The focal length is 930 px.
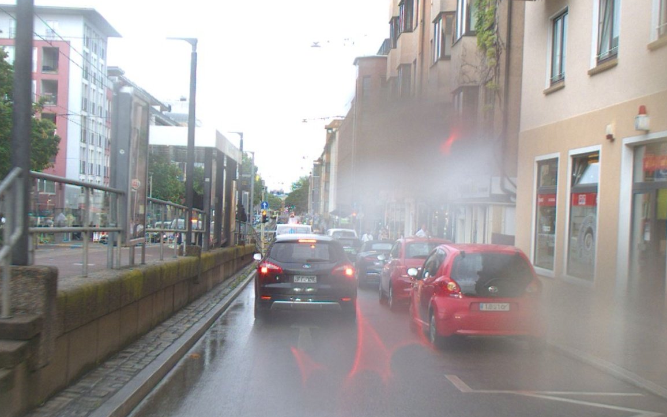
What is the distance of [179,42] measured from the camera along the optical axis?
18.2 metres

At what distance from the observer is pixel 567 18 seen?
20.8 metres

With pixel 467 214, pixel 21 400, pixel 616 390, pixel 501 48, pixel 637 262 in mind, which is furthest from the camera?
pixel 467 214

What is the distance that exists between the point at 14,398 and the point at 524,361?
7420 mm

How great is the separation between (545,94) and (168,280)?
463 inches

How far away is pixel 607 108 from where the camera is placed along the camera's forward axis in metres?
17.5

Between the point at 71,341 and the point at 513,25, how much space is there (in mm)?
21336

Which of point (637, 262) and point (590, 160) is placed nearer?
point (637, 262)

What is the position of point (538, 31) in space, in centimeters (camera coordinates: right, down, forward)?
(501, -412, 2288)

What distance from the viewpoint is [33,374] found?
22.5 ft

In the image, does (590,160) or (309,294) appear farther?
(590,160)

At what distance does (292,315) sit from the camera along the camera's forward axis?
15248 millimetres

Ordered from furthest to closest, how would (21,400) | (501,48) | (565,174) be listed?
(501,48) > (565,174) > (21,400)

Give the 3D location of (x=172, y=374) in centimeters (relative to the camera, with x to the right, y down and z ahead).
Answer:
(-174, 170, 997)

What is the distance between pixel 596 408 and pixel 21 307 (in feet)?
17.5

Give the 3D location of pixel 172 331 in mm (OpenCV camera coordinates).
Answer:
(-2254, 1637, 12966)

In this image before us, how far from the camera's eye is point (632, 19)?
1648 cm

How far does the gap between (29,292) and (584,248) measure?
13940 millimetres

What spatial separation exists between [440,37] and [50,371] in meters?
30.1

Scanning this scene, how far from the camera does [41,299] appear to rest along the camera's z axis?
22.5 feet

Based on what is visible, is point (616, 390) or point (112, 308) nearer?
point (112, 308)

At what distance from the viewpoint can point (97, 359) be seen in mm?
9149

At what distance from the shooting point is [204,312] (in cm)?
1664
